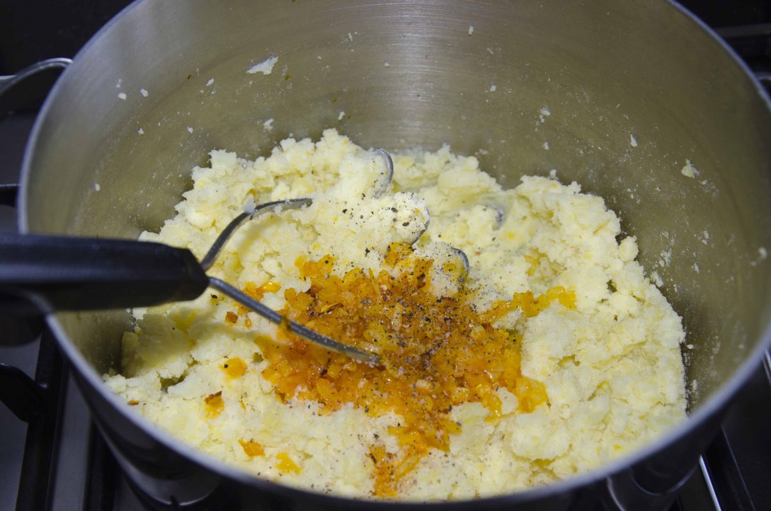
1. Is the mashed potato set back farther from the camera than the metal masher head?
(a) Yes
(b) No
(a)
2. Estimate the distance that separates the metal masher head at (266, 310) and the mashed potato at (358, 227).
(a) 28.1 centimeters
(b) 14.0 centimeters
(c) 7.0 centimeters
(c)
3. Compute the norm of the vector from the surface at (123, 24) to the surface at (329, 32).
(a) 13.1 centimeters
(b) 8.3 centimeters
(b)
4. quick q: the surface at (571, 376) farther from cam than the surface at (443, 102)?
(a) No
(b) Yes
(a)
5. Quick check: how far is the surface at (443, 102) from the surface at (571, 376)?
(a) 2.7 centimeters
(b) 5.9 centimeters
(c) 1.3 centimeters
(d) 12.8 centimeters
(d)
6. Between the surface at (329, 32) and the surface at (123, 24), what's closest to the camera?
(a) the surface at (329, 32)
(b) the surface at (123, 24)
(b)
